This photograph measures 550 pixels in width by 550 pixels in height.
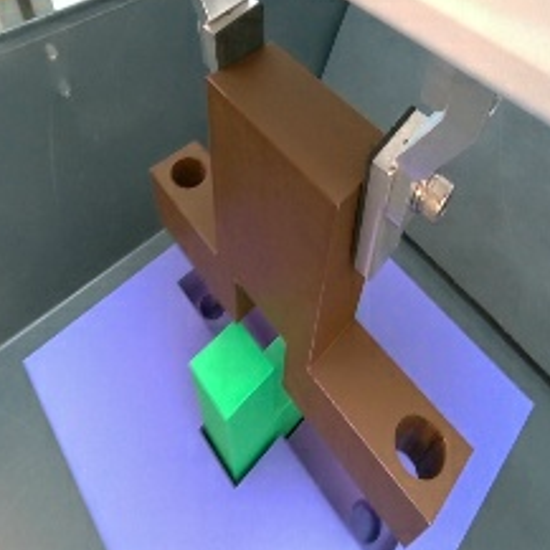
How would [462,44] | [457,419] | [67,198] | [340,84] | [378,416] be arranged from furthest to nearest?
[340,84]
[67,198]
[457,419]
[378,416]
[462,44]

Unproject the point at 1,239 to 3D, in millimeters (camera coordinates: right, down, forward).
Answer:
(-195, -19, 283)

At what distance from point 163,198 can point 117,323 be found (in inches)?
3.39

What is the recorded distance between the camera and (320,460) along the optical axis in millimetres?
248

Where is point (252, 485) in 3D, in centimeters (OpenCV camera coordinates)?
(-1.3, 8.7, 22.0)

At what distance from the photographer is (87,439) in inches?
8.87

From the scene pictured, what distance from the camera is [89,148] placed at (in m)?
0.303

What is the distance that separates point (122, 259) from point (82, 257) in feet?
0.109

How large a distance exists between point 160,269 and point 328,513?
163 millimetres

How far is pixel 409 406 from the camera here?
15.3 centimetres

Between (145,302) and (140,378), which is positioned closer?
(140,378)

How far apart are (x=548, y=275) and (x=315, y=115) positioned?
283 millimetres

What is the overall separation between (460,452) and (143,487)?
161 millimetres

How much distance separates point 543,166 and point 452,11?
31.2 centimetres

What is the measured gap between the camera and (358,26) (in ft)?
1.317

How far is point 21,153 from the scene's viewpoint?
0.274m

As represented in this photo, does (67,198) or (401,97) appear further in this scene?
(401,97)

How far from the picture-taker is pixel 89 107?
0.293m

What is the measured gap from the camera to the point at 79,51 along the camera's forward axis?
0.909 ft

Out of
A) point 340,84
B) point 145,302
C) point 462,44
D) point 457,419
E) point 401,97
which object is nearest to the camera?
point 462,44

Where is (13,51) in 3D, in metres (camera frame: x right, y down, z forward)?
(-0.168, -0.108, 0.253)

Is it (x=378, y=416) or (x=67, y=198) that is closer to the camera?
(x=378, y=416)

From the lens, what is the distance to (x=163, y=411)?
0.774ft
